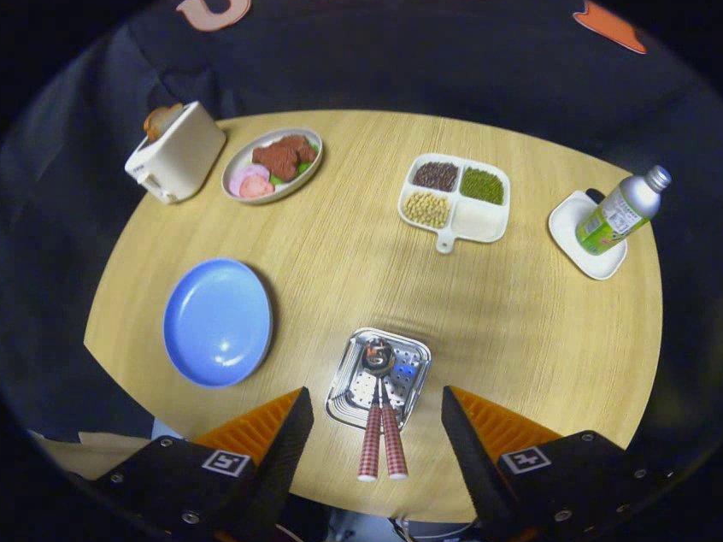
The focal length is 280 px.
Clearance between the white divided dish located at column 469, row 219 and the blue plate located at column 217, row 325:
21.8 cm
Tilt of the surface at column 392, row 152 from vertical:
90°
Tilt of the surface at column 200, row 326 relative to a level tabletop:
4°
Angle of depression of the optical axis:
67°
